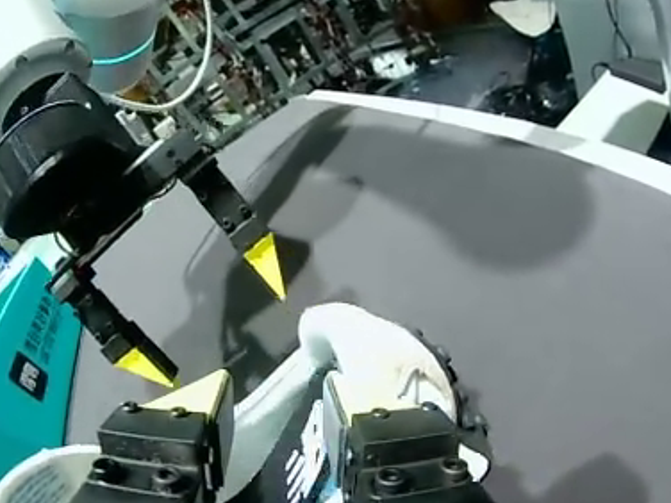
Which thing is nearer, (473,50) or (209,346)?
(209,346)

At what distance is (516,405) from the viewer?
18.2cm

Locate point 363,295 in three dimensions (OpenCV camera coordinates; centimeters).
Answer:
(2.2, 3.5, 30.1)

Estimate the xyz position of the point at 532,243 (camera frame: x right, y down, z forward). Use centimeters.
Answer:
(14.6, -0.5, 25.2)

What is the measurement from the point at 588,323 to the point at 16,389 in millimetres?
552

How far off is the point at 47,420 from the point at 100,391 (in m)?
0.085

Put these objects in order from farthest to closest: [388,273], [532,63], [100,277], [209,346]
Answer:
[532,63] → [100,277] → [209,346] → [388,273]

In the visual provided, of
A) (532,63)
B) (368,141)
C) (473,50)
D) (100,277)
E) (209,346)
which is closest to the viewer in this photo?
(209,346)

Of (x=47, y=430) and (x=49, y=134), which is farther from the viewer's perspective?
(x=47, y=430)

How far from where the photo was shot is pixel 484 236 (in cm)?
28.2

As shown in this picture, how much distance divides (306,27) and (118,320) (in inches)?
92.29

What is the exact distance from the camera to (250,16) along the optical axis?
1.896 metres

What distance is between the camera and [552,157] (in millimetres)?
301

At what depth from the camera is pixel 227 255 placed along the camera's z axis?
453 millimetres

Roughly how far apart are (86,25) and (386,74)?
3015 mm

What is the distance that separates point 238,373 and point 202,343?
0.073 m

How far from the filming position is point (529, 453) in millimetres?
158

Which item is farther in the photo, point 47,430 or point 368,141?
point 368,141

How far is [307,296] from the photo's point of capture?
332 millimetres

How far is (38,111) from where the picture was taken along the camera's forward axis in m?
0.113

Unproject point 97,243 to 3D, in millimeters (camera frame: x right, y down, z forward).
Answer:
(-140, -4, 191)

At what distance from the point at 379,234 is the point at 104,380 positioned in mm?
370

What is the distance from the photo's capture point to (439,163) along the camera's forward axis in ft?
1.246
